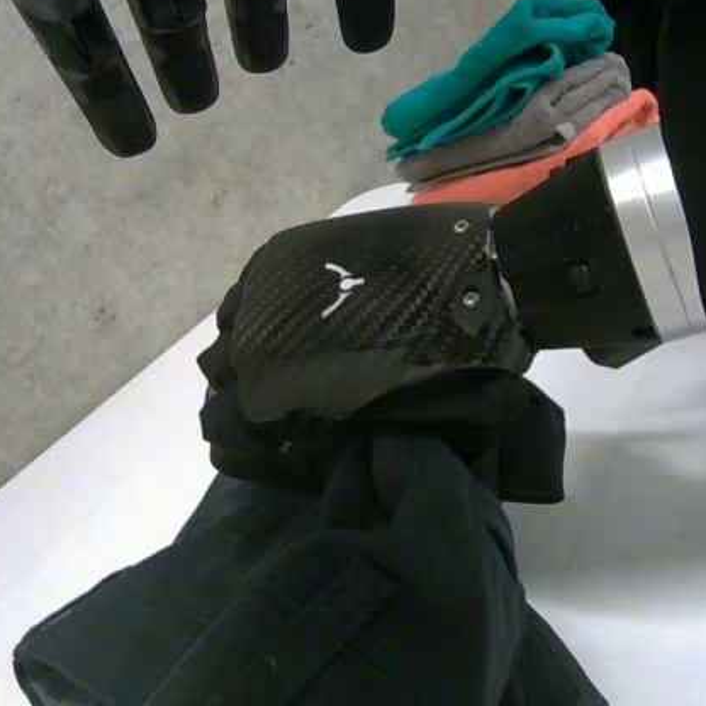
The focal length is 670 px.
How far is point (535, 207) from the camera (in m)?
0.201
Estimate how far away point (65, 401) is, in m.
0.661
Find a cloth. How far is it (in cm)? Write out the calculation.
Position in the image: (565, 104)
Endpoints: (427, 182), (629, 73)
Size in the image = √((629 − 427)² + (182 − 73)²) = 230 px
True size ≈ 21.6 cm
Distance = focal length × true size / size in the image = 670 × 21.6 / 230 = 62.9 cm
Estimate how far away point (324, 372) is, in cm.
19.6
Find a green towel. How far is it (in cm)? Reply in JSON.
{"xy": [547, 34], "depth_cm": 54.6}
